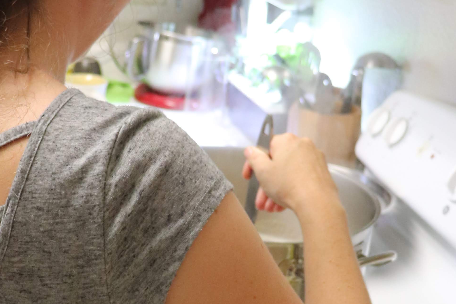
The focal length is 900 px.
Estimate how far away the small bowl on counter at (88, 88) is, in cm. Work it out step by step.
Edge pixels: (64, 81), (106, 87)
Real size ≈ 11.3 cm
Apparent size = sqrt((106 - 64)^2 + (87 - 81)^2) = 42 px
Distance = focal length * real size / apparent size = 900 * 11.3 / 42 = 242.1 cm
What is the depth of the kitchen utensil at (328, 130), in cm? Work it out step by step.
Edge pixels: (286, 130), (360, 130)
Real size ≈ 14.3 cm
Apparent size = 360 - 286 = 74 px
Distance = focal length * real size / apparent size = 900 * 14.3 / 74 = 173.9 cm
